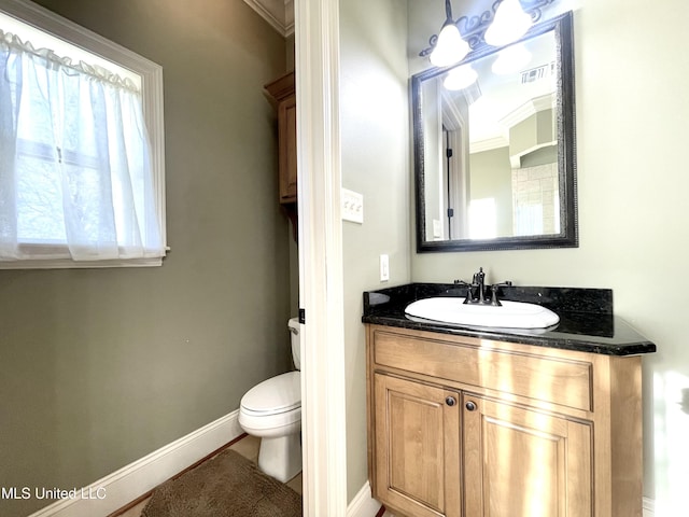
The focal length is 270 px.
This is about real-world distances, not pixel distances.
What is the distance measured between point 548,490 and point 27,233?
204 centimetres

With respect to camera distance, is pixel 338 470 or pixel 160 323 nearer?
pixel 338 470

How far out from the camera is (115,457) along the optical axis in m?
1.30

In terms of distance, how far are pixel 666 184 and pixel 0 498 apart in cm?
272

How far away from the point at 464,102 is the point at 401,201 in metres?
0.61

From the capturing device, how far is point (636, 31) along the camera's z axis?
106cm

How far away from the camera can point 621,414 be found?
2.49 ft

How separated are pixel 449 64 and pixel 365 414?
1742 millimetres

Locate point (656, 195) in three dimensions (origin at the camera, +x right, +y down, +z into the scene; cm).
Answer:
(116, -24, 102)

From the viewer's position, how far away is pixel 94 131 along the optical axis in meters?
1.23

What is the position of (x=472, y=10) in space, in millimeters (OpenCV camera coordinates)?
(648, -1260, 1387)

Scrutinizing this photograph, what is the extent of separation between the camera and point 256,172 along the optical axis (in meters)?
1.98

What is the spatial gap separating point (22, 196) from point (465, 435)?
1.88 metres

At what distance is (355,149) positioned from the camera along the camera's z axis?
44.7 inches

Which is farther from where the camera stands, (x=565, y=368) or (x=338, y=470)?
(x=338, y=470)

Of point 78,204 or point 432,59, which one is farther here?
point 432,59

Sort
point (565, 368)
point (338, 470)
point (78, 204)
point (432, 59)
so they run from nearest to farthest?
point (565, 368), point (338, 470), point (78, 204), point (432, 59)

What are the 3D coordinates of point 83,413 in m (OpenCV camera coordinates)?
(-1.17, 0.69, 1.22)

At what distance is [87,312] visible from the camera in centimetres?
124

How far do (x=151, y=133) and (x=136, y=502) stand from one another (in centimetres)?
184

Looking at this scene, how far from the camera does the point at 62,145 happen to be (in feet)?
3.78

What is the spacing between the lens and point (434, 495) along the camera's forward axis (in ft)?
3.28

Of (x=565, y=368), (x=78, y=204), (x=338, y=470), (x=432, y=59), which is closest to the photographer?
(x=565, y=368)
